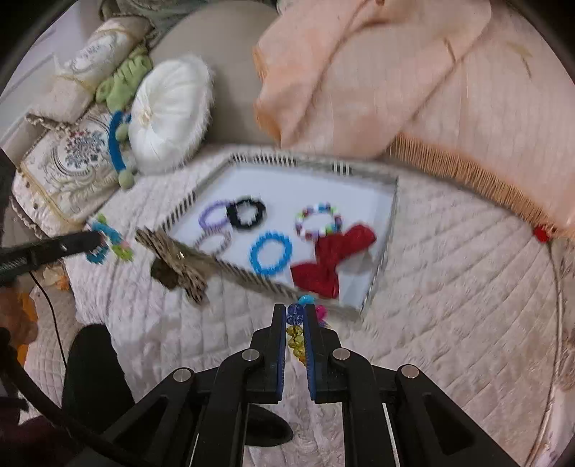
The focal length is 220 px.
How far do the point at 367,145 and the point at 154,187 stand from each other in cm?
52.6

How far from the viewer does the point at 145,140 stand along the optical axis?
47.9 centimetres

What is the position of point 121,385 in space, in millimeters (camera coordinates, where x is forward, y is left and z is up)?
(207, 239, -185)

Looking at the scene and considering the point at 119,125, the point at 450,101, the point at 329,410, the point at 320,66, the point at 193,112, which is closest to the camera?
the point at 329,410

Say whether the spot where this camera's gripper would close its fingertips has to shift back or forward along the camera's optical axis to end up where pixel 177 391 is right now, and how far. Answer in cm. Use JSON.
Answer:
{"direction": "back", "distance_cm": 7.5}

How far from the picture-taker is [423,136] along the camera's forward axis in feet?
0.919

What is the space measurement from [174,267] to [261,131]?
1.420 feet

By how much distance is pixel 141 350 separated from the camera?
0.758ft

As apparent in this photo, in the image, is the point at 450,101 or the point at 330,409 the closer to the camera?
the point at 330,409

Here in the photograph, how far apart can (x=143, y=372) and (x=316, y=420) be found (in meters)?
0.221

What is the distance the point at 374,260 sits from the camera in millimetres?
258

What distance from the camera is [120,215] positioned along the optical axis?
46.0 cm

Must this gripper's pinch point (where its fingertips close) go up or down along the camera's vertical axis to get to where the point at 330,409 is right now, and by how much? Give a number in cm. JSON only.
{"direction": "down", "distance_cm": 10.9}

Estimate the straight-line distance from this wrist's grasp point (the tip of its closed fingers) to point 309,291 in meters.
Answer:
0.087

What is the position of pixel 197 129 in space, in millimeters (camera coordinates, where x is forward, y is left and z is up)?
(457, 230, 315)

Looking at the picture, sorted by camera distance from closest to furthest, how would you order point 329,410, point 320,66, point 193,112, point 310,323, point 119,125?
point 310,323, point 329,410, point 320,66, point 193,112, point 119,125

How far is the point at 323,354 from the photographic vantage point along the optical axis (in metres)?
0.078

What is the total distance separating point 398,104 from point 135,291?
0.518m

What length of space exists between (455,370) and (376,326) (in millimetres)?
108

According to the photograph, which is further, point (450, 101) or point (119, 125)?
point (119, 125)

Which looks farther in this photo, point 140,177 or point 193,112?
point 140,177

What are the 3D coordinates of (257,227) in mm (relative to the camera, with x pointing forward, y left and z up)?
(324, 46, 40)

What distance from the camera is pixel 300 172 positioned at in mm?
380

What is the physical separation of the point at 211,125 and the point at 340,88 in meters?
0.426

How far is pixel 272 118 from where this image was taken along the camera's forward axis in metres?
0.421

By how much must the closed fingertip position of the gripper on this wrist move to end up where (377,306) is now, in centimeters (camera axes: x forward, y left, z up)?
(9.7, -9.6, -2.0)

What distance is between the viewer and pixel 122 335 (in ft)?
0.819
